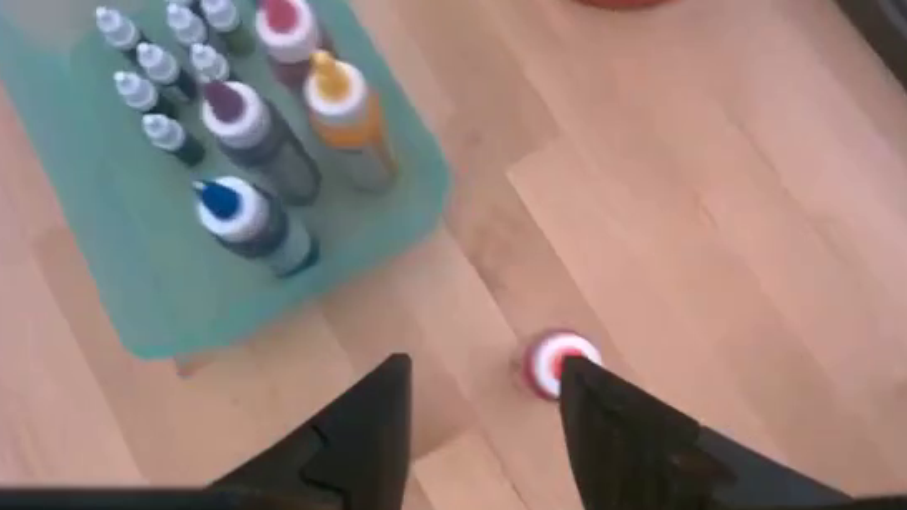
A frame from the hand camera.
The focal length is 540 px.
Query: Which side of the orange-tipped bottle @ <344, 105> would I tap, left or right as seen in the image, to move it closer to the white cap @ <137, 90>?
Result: Right
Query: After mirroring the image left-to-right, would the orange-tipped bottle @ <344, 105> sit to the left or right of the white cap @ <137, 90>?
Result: Left
